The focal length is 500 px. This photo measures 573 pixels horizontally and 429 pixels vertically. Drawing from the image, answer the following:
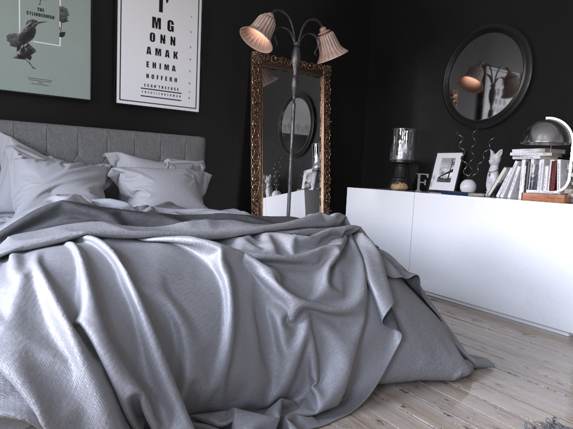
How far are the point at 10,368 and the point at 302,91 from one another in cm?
432

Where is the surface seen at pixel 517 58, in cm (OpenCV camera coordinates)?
(195, -140, 419)

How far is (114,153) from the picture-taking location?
4.13m

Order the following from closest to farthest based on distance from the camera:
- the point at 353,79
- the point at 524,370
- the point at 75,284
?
1. the point at 75,284
2. the point at 524,370
3. the point at 353,79

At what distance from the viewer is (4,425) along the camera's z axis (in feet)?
4.83

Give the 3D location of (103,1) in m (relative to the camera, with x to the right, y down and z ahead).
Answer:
(-1.54, -1.88, 4.18)

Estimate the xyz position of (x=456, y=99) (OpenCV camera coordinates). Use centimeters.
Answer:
(162, -119, 472)

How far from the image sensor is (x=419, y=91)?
5.14 meters

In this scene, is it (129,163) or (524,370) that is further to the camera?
(129,163)

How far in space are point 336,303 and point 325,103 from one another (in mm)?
3613

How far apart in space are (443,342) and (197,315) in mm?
1276

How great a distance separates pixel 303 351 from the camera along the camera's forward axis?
2062 millimetres

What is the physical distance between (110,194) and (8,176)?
80cm

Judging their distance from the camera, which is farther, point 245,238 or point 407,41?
point 407,41

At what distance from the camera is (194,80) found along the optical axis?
4.63 m

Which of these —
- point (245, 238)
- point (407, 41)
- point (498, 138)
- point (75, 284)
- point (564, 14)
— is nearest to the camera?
point (75, 284)

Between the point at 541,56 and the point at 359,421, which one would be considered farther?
the point at 541,56

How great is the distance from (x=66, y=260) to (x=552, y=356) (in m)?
2.68

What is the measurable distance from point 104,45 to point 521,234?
366 cm

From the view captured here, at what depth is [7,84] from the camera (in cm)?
383

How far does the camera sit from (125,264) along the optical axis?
1916mm

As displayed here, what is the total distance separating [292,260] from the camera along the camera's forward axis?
87.6 inches

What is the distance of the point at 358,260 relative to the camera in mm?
2413
